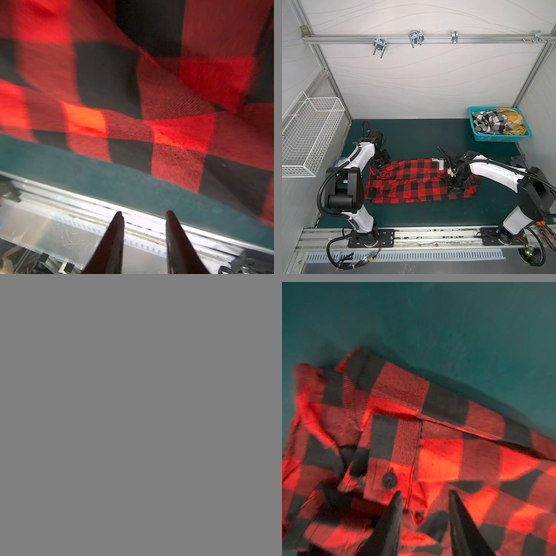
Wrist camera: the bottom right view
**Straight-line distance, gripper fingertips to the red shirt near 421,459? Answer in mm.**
About 39 mm from the red shirt near 421,459.

